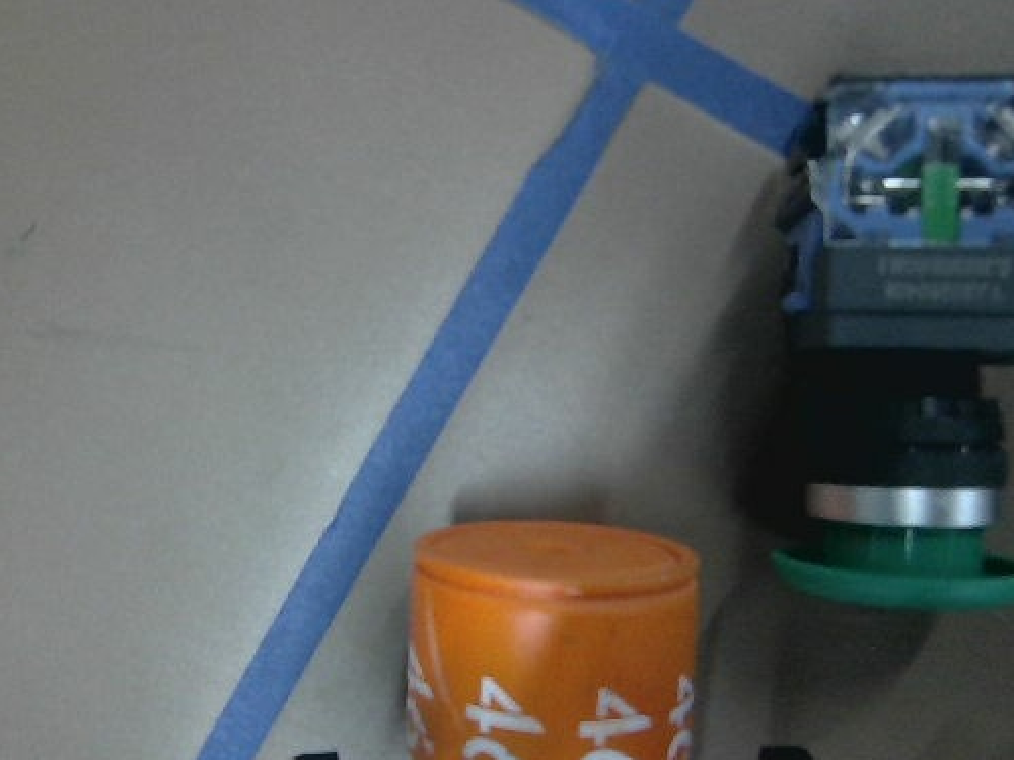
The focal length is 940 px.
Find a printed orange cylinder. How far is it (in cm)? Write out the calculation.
Position in the image: (554, 629)
Edges: (407, 727), (689, 736)
Size in the image = √((689 - 407)² + (736 - 727)²) = 282 px
Physical size ≈ 4.3 cm
Depth = focal length × physical size / size in the image = 940 × 4.3 / 282 = 14.3 cm
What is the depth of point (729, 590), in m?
0.17
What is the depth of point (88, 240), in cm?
18.1
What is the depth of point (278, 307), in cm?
17.8
